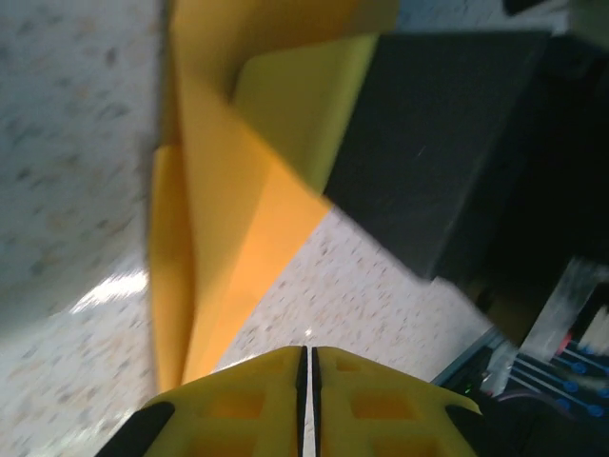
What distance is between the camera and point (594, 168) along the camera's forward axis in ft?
0.253

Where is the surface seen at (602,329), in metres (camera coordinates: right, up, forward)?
(0.062, -0.021, 0.077)

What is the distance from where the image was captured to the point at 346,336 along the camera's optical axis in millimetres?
205

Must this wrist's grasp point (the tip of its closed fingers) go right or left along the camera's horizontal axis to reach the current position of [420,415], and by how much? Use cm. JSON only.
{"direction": "right", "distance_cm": 1.8}

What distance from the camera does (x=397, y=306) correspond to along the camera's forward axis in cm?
23.9

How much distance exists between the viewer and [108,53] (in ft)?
0.276

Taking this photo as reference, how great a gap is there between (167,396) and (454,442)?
0.047 m

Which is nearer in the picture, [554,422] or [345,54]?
[345,54]

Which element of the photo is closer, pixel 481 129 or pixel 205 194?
pixel 481 129

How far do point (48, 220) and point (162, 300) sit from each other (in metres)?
0.040

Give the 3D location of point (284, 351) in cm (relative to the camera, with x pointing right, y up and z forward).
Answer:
(-0.4, -2.8, 8.4)

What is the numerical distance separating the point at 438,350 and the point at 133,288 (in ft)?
0.973

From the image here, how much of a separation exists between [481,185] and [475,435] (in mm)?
52

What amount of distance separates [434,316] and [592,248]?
235mm

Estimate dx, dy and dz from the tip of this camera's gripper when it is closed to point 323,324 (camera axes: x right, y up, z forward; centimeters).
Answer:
(0.8, -1.3, 9.1)

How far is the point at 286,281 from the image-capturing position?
155 mm

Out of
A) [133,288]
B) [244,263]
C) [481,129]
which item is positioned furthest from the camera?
[244,263]

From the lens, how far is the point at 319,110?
0.263ft

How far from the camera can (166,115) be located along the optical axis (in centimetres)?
9.7

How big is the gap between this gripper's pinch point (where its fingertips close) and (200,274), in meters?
0.046

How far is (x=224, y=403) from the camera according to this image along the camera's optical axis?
0.229 feet

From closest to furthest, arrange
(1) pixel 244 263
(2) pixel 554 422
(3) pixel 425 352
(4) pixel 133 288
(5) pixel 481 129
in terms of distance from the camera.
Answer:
1. (5) pixel 481 129
2. (4) pixel 133 288
3. (1) pixel 244 263
4. (3) pixel 425 352
5. (2) pixel 554 422

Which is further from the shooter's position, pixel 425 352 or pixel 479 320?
pixel 479 320

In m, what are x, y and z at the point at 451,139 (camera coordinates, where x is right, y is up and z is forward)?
(0.031, 0.018, 0.077)

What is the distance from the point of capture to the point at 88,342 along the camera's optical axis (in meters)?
0.103

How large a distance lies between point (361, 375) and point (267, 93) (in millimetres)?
68

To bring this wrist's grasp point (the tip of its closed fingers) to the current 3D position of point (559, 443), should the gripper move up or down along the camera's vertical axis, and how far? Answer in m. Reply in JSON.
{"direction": "down", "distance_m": 0.152}
